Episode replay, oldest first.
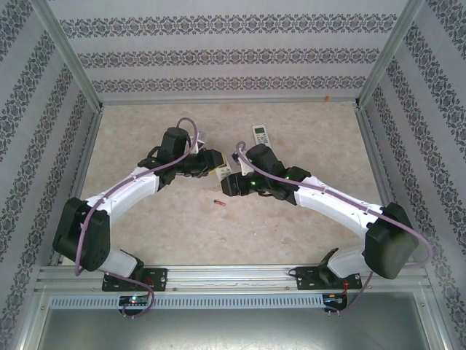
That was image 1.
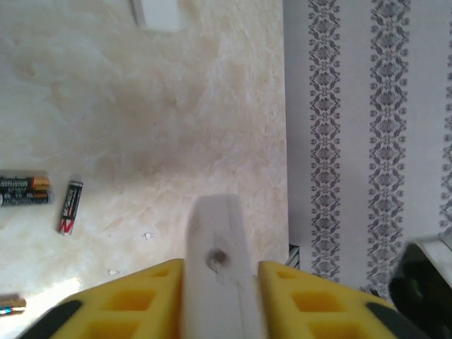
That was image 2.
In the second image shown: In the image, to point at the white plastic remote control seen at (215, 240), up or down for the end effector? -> up
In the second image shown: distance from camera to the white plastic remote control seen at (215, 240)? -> 3 inches
